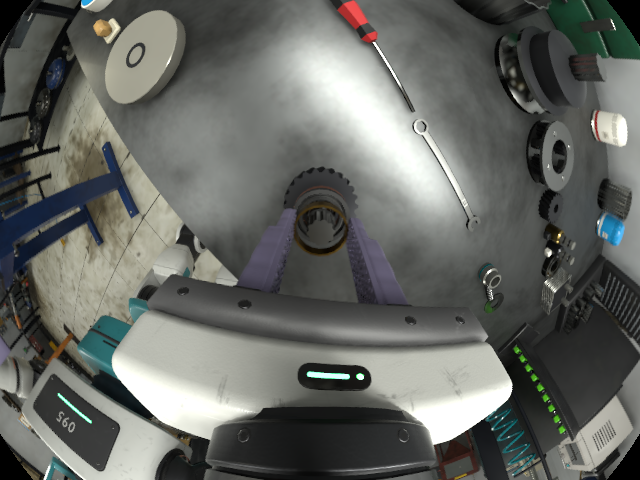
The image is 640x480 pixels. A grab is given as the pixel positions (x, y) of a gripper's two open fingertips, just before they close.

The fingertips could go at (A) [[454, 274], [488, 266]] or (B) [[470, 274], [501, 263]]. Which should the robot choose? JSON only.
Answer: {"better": "B", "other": "finger_hits_object"}

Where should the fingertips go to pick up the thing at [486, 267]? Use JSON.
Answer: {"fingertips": [[476, 283], [496, 260]]}

